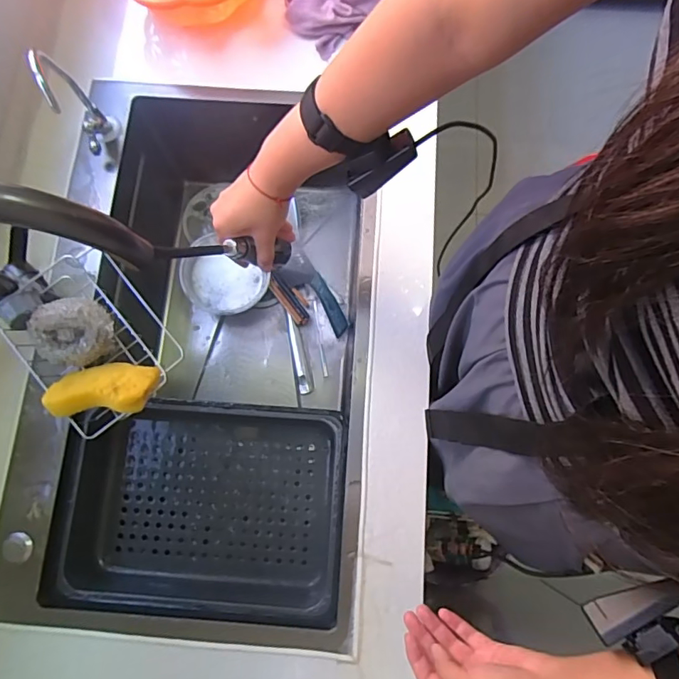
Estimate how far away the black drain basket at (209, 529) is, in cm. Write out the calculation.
Endpoints: (52, 513), (343, 513)
Actual size ≈ 38.6 cm
Apparent size = 343 - 52 = 291 px
Focal length ≈ 480 px
Distance from the camera = focal length · actual size / apparent size = 480 · 38.6 / 291 = 63.7 cm
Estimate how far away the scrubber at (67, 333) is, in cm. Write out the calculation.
Endpoints: (27, 332), (115, 332)
Actual size ≈ 9.5 cm
Apparent size = 115 - 27 = 88 px
Distance from the camera = focal length · actual size / apparent size = 480 · 9.5 / 88 = 51.8 cm
